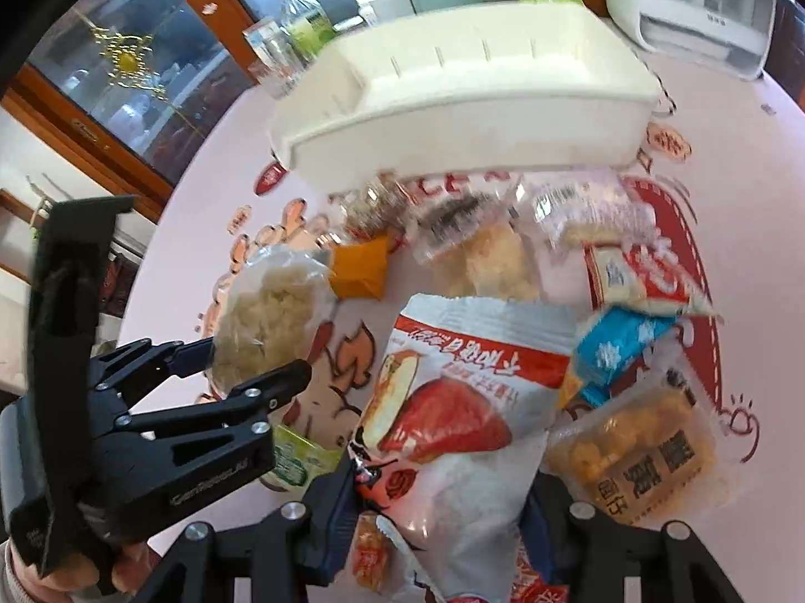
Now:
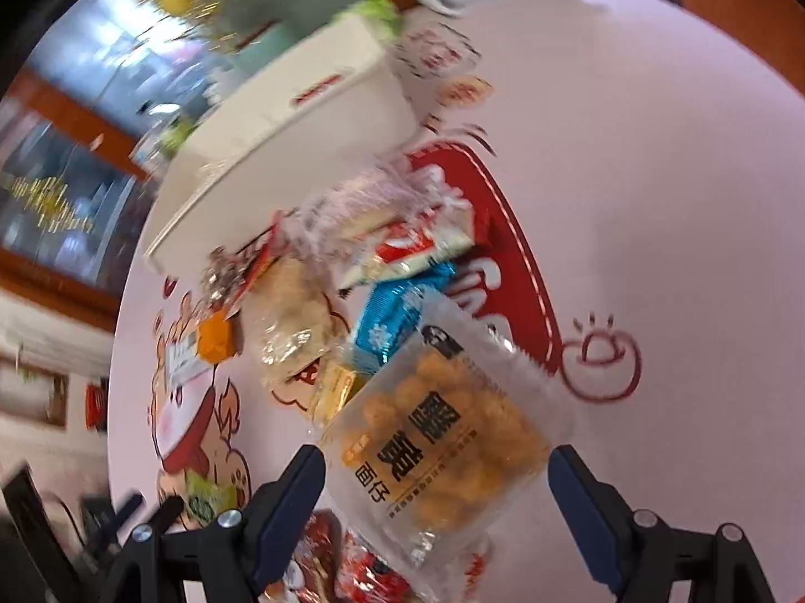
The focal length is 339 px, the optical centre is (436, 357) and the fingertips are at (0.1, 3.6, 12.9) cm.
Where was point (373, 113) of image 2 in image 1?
[622, 131]
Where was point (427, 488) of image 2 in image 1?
[657, 508]
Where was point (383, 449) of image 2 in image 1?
[630, 468]
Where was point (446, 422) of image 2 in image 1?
[685, 457]
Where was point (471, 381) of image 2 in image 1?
[700, 429]
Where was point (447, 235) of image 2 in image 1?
[700, 300]
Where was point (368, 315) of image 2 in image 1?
[599, 329]
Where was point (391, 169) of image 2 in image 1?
[628, 194]
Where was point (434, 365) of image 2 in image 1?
[680, 408]
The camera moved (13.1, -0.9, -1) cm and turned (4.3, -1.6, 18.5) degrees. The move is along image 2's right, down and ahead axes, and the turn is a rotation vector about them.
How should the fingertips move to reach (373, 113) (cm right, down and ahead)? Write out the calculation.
In image 1: (622, 131)
Lens distortion: too large to triangulate
Depth by eye: about 20.0 cm
Right of the camera: about -4.7 cm
Down from the camera: about -18.0 cm
From the fingertips = (right, down, depth) - fingertips = (-4.7, -18.0, 20.0) - (0.1, 3.6, 12.9) = (-4.8, -21.6, 7.1) cm
Would closing now pinch that exact spot? no
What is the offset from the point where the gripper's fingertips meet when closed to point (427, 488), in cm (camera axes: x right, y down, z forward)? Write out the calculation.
In image 1: (657, 508)
Lens distortion: too large to triangulate
Depth by eye: about 12.8 cm
Right of the camera: about -0.3 cm
Down from the camera: about 5.2 cm
From the fingertips = (right, down, depth) - fingertips = (-0.3, 5.2, 12.8) - (0.1, 3.6, 12.9) = (-0.4, 1.6, -0.1) cm
Would closing now pinch that exact spot? maybe
